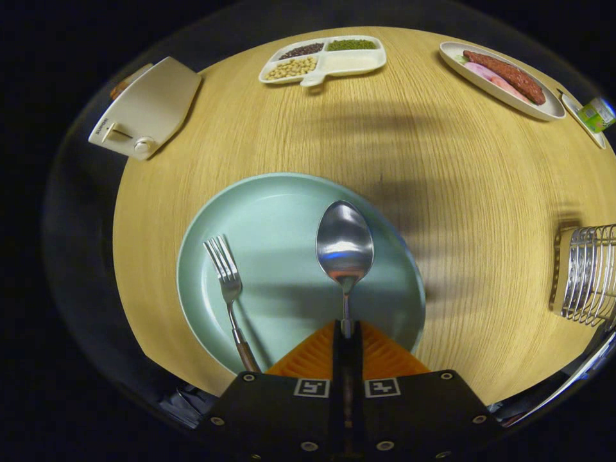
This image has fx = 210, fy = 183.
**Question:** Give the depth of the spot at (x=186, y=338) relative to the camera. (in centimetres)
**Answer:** Roughly 24.3cm.

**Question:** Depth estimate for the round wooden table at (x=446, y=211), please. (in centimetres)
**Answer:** I'd say 14.7cm.

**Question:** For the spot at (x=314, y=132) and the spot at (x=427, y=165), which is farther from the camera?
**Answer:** The spot at (x=314, y=132).

